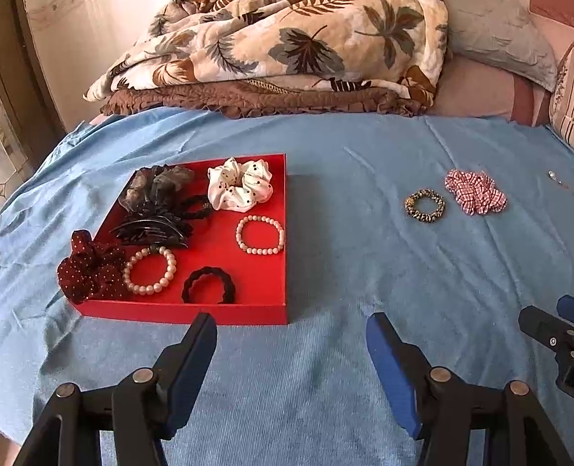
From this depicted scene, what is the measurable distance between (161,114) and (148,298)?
483 mm

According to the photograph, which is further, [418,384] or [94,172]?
[94,172]

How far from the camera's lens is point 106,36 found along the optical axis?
70.4 centimetres

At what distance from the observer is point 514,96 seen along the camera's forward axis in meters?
0.50

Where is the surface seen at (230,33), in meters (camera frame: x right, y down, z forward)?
(-0.125, -0.439, 0.511)

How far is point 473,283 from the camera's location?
25.4cm

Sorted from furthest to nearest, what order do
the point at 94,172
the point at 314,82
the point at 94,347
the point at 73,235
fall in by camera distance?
the point at 314,82 → the point at 94,172 → the point at 73,235 → the point at 94,347

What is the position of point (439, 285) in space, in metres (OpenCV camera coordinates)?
(0.155, 0.053, 0.258)

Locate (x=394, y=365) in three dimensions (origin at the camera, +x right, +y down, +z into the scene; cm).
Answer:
(3.3, 4.1, 7.8)

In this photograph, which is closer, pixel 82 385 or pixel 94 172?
pixel 82 385

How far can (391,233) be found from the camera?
31.5 cm

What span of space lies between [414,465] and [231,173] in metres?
0.36

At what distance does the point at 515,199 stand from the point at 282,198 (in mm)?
358

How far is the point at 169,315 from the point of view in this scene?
238 millimetres

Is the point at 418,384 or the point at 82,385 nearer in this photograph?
the point at 418,384

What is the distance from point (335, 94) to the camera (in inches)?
21.25

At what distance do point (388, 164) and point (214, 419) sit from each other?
0.40m

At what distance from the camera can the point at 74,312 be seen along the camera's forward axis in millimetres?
254

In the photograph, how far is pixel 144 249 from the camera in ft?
1.01

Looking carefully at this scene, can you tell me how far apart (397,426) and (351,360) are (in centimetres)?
6.9

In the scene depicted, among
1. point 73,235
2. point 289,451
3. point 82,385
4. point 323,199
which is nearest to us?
point 289,451

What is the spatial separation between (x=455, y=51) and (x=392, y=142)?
1.020 ft

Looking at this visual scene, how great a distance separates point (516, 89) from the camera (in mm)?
492
